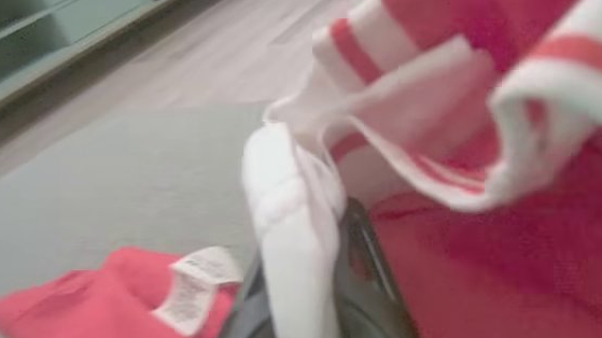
how far away is point <192, 58> from the camera in this shot
Reply in plain English.
Answer:
It's roughly 1.99 m from the lens.
I'd like the distance from the camera to point <39, 127>. Reply in plain English.
Answer:
Its depth is about 1.94 m.
Who is nearer to the camera, point <253, 11> or point <198, 10>? Reply in plain English.
Answer:
The nearer one is point <253, 11>.
Tell me the distance from the camera to point <255, 11>. Reply in plain English.
Answer:
Estimated at 2.30 m.
